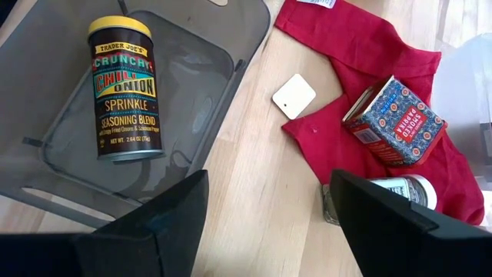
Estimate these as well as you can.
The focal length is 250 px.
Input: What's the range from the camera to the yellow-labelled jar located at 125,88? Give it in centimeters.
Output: Relative to the camera, the yellow-labelled jar located at 125,88 sits at a depth of 18.6 centimeters.
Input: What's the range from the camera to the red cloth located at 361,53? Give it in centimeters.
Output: Relative to the camera, the red cloth located at 361,53 sits at a depth of 30.3 centimeters.
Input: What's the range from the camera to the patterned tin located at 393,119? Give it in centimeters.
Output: Relative to the camera, the patterned tin located at 393,119 sits at a depth of 25.6 centimeters.
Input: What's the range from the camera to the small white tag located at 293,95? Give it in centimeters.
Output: Relative to the camera, the small white tag located at 293,95 sits at a depth of 28.4 centimeters.
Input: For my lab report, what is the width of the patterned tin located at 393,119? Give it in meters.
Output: The real width of the patterned tin located at 393,119 is roughly 0.089 meters.
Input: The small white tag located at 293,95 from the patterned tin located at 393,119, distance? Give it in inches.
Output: The real-world distance between the small white tag located at 293,95 and the patterned tin located at 393,119 is approximately 4.2 inches.
